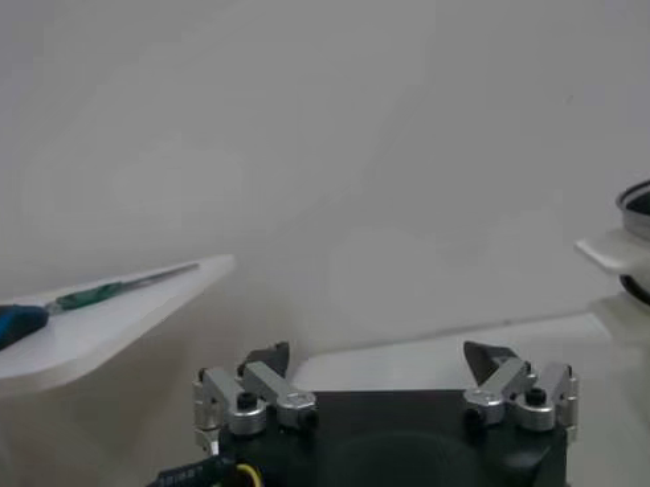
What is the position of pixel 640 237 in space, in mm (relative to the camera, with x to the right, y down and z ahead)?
(246, -5, 320)

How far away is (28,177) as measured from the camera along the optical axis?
740 mm

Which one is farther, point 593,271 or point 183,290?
point 593,271

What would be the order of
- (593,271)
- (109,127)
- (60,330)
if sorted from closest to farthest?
(60,330)
(593,271)
(109,127)

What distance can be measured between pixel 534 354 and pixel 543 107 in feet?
1.115

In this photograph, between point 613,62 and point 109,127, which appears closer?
point 613,62

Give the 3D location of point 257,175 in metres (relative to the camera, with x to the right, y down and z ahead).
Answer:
(-0.103, -0.105, 0.680)

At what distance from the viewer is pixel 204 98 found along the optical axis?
663mm

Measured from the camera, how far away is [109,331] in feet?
1.316

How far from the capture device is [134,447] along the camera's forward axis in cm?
87.1

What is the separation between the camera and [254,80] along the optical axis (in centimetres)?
64.5

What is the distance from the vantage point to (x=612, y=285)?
0.626m

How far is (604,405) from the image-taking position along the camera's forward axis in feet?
1.404

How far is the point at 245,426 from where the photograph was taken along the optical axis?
0.166 meters

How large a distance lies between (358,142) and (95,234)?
464 millimetres

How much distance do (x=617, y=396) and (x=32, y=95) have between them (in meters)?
0.899

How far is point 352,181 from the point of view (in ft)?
2.158

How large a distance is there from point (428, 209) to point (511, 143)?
5.95 inches

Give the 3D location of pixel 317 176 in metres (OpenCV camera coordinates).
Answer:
(-0.011, -0.101, 0.665)

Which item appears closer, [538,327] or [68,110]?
[538,327]

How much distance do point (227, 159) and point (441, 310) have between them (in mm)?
410

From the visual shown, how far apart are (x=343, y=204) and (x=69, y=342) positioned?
401 mm

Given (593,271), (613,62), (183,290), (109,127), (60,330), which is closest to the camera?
(60,330)
